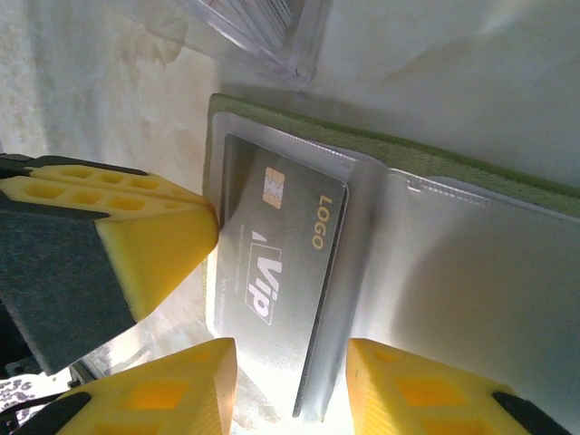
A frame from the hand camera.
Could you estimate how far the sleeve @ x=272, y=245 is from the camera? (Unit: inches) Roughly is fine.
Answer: It's roughly 4 inches from the lens.
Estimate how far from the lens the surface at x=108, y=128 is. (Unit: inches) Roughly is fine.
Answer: I'd say 9 inches.
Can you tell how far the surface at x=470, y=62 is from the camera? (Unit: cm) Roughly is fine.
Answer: Maybe 8 centimetres.
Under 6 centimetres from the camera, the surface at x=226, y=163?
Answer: nope
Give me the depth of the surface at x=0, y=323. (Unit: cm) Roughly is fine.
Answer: Roughly 11 centimetres from the viewpoint.
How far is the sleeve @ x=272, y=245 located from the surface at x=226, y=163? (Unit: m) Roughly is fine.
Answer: Roughly 0.03 metres.
